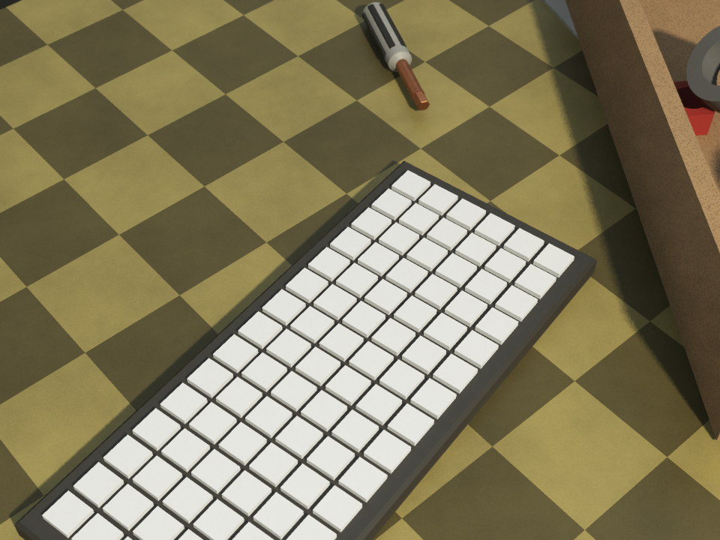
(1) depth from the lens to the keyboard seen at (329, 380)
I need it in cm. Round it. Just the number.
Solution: 56
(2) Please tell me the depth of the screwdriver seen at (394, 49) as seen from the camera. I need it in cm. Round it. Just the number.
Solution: 73
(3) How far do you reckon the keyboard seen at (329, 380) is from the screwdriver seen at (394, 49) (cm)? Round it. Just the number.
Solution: 26
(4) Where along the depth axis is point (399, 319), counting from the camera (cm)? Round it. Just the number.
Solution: 59
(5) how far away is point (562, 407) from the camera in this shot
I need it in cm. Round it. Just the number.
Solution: 57
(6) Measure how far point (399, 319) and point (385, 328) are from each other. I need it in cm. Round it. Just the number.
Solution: 1
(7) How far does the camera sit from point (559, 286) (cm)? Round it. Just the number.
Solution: 60
